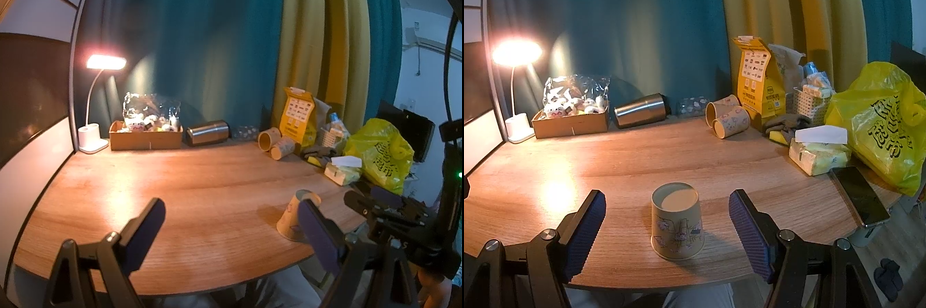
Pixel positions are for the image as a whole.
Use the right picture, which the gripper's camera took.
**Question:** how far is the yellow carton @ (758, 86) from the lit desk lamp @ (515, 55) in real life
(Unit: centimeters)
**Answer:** 73.8

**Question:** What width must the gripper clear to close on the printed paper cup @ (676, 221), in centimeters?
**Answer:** 5.8

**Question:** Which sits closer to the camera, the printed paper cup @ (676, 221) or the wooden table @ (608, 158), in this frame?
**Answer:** printed paper cup

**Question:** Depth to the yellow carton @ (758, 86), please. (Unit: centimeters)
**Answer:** 52.0

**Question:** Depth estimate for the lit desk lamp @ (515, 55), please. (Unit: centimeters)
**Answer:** 51.4

